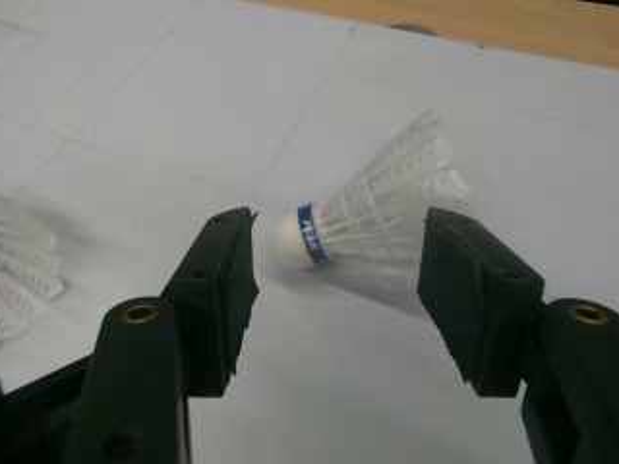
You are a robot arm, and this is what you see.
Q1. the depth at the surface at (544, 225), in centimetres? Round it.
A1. About 19 cm.

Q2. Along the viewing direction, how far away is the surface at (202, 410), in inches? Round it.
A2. About 6 in.

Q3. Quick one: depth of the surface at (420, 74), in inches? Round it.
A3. About 10 in.

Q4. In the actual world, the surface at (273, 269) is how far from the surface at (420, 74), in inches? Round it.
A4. About 6 in.

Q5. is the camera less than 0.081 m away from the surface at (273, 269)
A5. No.

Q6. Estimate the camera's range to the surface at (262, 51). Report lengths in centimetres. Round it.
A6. About 27 cm.

